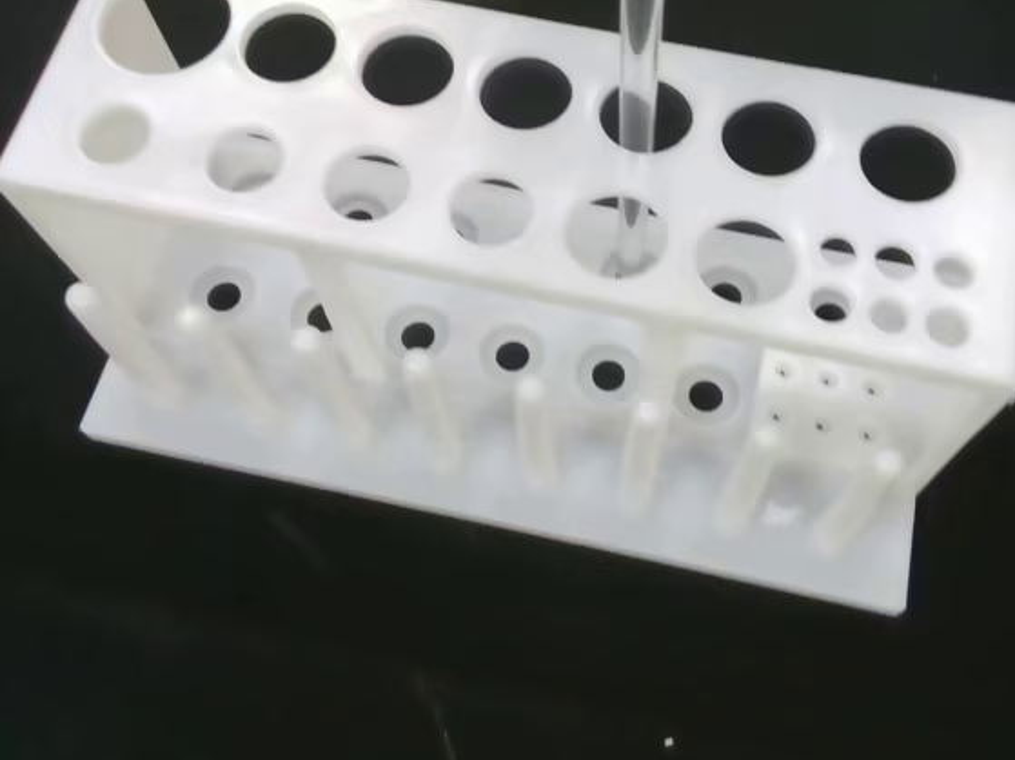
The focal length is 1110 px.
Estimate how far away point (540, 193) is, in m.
0.246
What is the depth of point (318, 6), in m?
0.266
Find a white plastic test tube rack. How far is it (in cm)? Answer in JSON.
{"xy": [345, 291], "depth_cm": 26.5}
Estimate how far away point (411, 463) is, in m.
0.307
